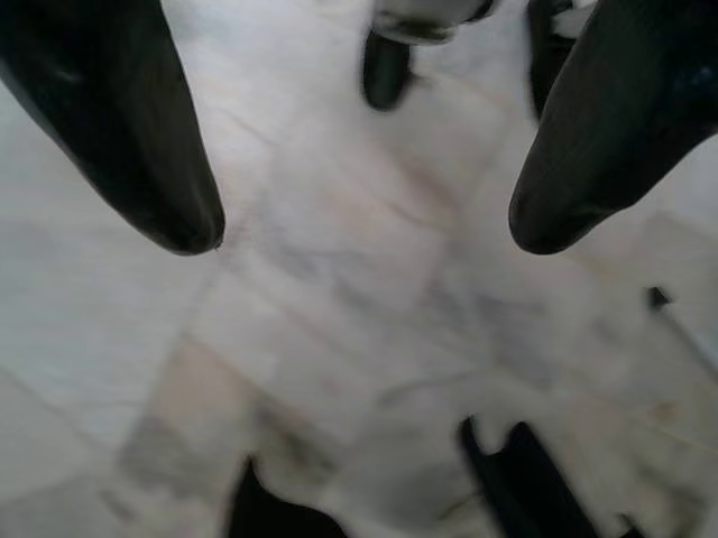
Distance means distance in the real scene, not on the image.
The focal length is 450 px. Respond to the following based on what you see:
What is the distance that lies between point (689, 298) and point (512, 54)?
1.720ft

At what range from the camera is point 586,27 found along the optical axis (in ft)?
0.242

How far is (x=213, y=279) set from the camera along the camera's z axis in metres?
0.627

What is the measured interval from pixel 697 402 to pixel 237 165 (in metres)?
0.882

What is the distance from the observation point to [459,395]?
74.9cm

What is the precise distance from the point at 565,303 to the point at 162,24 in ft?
2.542

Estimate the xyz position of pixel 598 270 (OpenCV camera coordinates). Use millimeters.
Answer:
(398, -6, 737)

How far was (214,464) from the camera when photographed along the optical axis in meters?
0.728

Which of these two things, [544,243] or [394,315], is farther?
[394,315]

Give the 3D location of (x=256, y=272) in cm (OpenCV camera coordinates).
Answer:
(-14.5, -0.2, 63.0)

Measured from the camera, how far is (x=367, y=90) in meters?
0.596

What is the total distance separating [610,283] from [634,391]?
209 millimetres

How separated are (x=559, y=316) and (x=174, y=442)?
664 mm

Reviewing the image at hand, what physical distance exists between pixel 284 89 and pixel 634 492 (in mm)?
913

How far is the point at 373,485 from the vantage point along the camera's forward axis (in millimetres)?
784

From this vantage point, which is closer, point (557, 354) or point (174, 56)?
point (174, 56)

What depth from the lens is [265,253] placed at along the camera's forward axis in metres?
0.626

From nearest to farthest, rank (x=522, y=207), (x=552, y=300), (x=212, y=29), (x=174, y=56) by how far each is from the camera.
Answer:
(x=174, y=56)
(x=522, y=207)
(x=212, y=29)
(x=552, y=300)

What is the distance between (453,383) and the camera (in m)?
0.739

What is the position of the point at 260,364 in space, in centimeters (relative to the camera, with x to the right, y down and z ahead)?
(-14.6, 13.5, 66.5)

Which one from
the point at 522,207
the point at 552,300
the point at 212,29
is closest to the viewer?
the point at 522,207

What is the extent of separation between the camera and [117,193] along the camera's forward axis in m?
0.069
